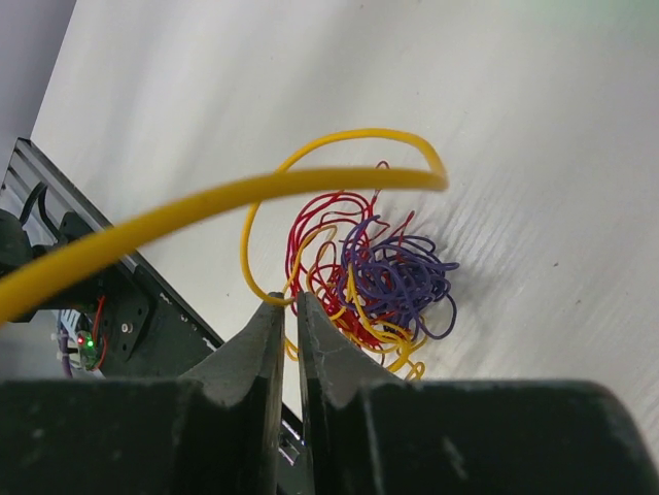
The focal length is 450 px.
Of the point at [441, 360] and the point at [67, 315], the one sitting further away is the point at [67, 315].
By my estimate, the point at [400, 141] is 28.8 centimeters from the camera.
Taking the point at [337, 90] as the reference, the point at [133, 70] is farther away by 14.0 centimeters.
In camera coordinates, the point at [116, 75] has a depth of 47.5 centimeters.
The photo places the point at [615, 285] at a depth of 22.2 centimeters.
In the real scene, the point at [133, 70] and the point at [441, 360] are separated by 42.1 centimeters, point to point.
